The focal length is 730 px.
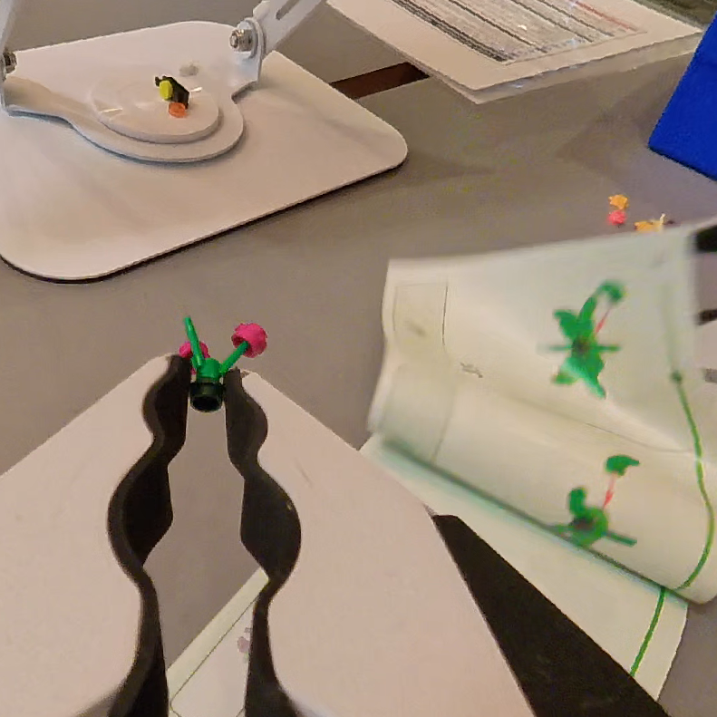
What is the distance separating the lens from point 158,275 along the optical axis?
11.08 inches

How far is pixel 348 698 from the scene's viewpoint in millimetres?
69

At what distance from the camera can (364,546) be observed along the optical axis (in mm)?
89

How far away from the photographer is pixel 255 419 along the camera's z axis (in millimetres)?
117
